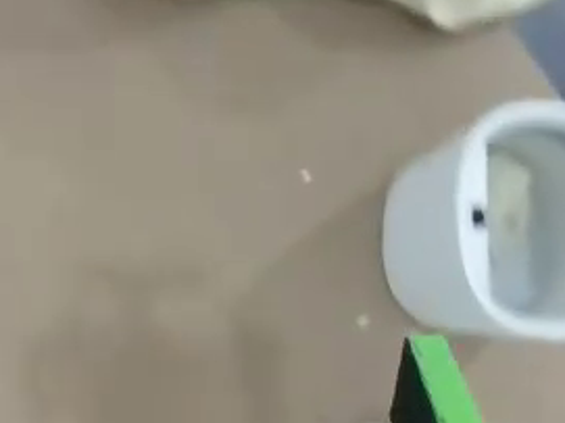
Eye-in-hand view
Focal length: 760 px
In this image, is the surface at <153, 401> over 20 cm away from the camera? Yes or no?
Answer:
Yes
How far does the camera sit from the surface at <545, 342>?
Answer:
The estimated depth of the surface at <545, 342> from the camera is 55.3 cm.
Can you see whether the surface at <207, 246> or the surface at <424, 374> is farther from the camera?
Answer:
Of the pair the surface at <207, 246> and the surface at <424, 374>, the one farther out is the surface at <207, 246>.
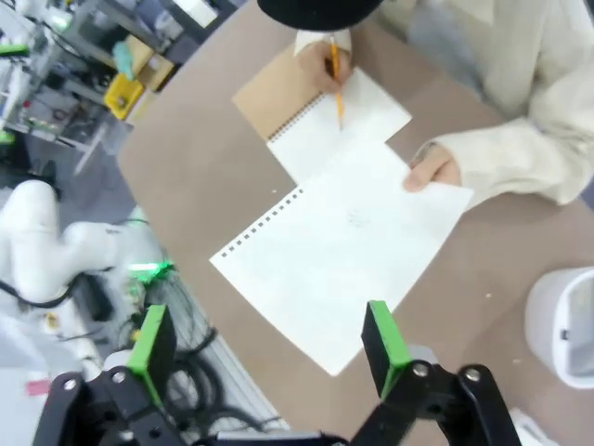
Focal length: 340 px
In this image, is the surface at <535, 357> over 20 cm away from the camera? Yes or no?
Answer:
Yes
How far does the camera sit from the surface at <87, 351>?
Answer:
The estimated depth of the surface at <87, 351> from the camera is 86.6 cm.
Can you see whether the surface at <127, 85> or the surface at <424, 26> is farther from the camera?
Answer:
Of the pair the surface at <127, 85> and the surface at <424, 26>, the one farther out is the surface at <127, 85>.
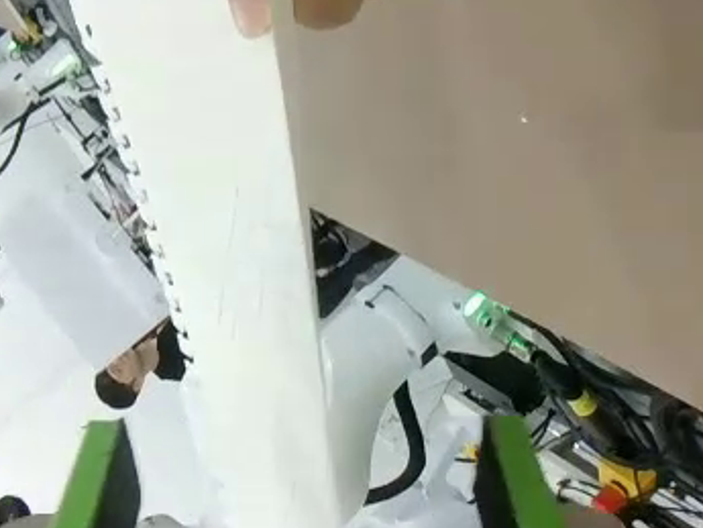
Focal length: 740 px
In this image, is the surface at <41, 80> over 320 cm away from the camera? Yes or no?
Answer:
No
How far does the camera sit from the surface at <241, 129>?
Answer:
The estimated depth of the surface at <241, 129> from the camera is 16.9 cm.
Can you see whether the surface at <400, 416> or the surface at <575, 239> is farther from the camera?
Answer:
Of the pair the surface at <400, 416> and the surface at <575, 239>, the one farther out is the surface at <400, 416>.
